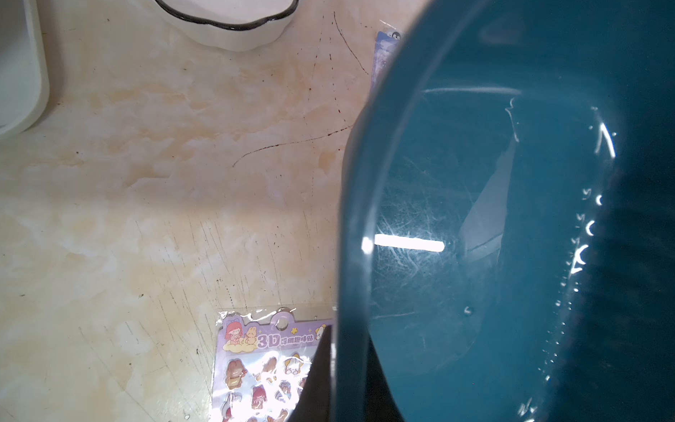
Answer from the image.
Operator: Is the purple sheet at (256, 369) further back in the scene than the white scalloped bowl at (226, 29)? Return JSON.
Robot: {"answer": true}
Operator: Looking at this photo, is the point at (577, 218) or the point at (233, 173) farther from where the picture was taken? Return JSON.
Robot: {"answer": "point at (233, 173)"}
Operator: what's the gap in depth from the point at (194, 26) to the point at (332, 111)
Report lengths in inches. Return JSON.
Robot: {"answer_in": 2.6}
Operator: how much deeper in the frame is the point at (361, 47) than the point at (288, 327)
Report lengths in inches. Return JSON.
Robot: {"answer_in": 1.4}
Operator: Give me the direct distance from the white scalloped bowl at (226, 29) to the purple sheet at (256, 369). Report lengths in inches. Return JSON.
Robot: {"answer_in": 9.0}
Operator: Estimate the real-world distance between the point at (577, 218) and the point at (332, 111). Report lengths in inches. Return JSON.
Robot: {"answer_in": 7.4}
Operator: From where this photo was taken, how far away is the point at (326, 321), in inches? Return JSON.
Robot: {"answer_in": 8.2}
